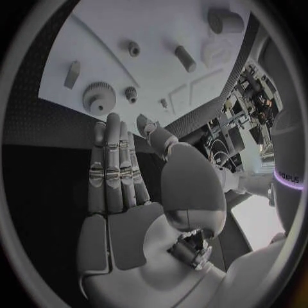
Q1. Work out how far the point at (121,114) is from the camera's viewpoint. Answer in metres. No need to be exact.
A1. roughly 0.20 m

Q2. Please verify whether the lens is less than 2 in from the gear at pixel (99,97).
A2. no

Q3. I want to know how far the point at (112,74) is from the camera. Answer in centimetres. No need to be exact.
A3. roughly 10 cm

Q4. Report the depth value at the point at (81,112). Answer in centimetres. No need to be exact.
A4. roughly 13 cm

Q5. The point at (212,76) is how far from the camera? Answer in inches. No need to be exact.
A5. roughly 7 in

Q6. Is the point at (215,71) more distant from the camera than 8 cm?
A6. yes

